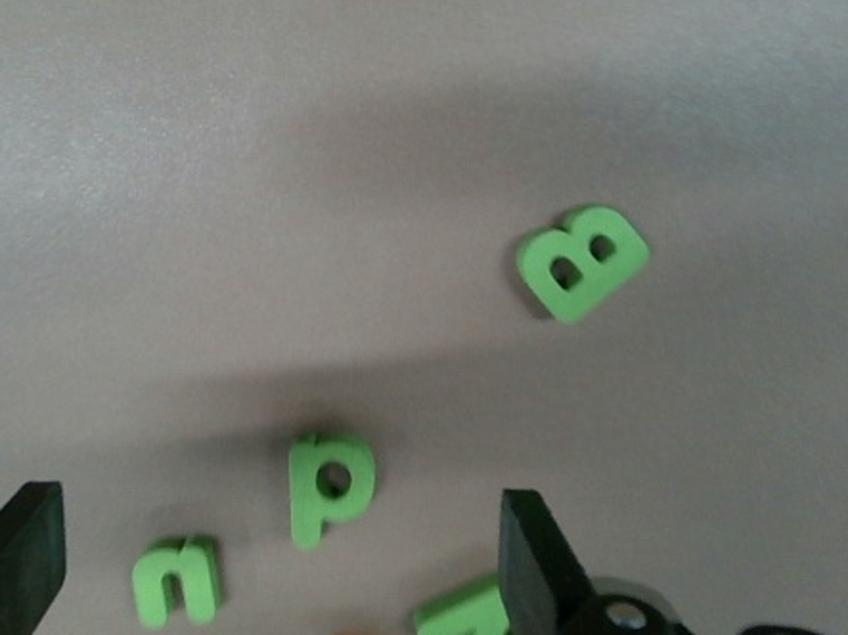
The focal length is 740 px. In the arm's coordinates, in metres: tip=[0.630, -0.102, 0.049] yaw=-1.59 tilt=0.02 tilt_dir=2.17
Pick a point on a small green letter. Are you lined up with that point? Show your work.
Small green letter: at (316, 502)
Where the gripper would land: (296, 443)
Offset right in the image ≈ 0.005 m
Offset up in the image ≈ -0.017 m
Image right, in the arm's axes = (cos(yaw), sin(yaw)) = (cos(-1.59), sin(-1.59)) = (-0.019, -1.000)
Image up, in the arm's axes = (-sin(yaw), cos(yaw)) = (1.000, -0.019)
Move = offset right × image right + offset up × image up = 0.005 × (-0.019, -1.000) + (-0.017) × (1.000, -0.019) = (-0.017, -0.005) m
New position = tip + move = (0.630, -0.102) + (-0.017, -0.005) = (0.613, -0.107) m
Distance to move = √((-0.017)² + (-0.005)²) = 0.018 m
Lined up (within 0.02 m)? 0.018 < 0.02, so yes
